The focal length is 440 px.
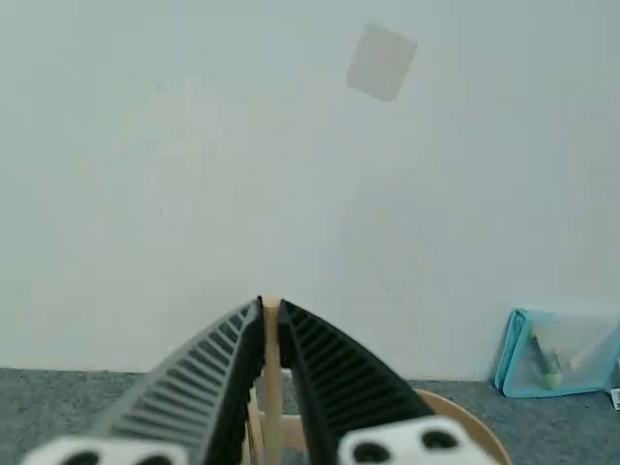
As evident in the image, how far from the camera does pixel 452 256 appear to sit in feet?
1.606

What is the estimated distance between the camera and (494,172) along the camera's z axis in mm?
457

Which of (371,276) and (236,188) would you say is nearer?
(236,188)

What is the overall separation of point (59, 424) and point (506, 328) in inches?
19.43

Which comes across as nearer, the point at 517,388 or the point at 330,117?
the point at 330,117

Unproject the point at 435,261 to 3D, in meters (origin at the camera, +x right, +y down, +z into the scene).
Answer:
(0.141, 0.030, 0.488)

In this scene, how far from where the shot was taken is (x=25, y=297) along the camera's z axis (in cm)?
40.4

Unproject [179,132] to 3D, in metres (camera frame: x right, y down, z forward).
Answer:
(-0.111, -0.088, 0.378)

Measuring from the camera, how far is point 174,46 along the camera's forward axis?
351 mm

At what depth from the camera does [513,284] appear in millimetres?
525

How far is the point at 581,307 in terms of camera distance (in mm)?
561

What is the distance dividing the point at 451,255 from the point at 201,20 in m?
0.342

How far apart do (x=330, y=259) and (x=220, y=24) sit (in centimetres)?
24.2

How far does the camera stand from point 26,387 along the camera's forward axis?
0.390 metres

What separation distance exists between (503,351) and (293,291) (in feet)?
0.940

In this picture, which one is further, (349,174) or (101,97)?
(349,174)

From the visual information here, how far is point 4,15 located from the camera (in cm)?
31.8
